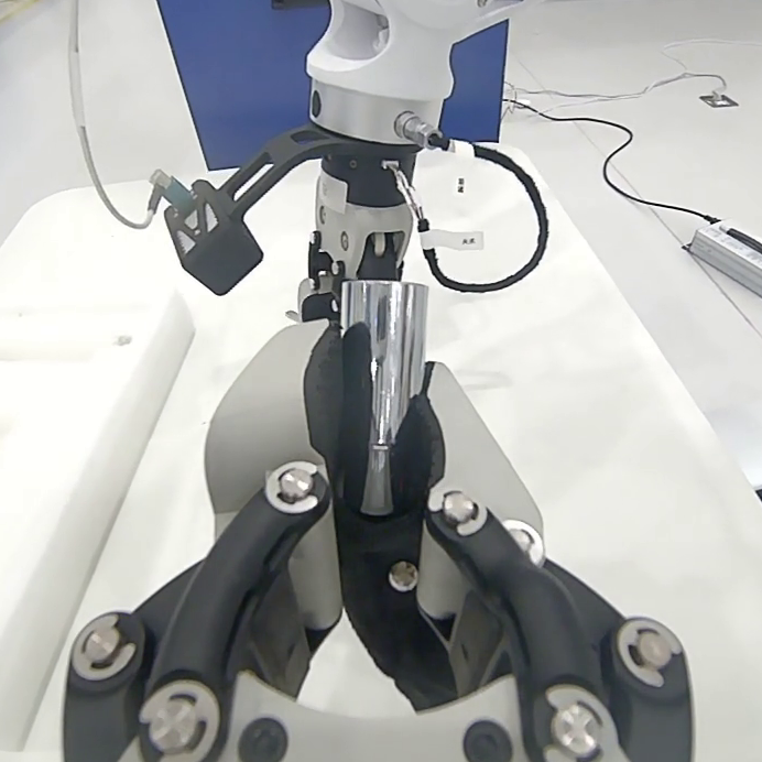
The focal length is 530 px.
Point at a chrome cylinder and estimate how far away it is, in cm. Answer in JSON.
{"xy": [389, 311], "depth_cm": 11.4}
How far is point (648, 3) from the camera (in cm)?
331.4
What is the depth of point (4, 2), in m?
4.74
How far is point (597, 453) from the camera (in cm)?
32.6
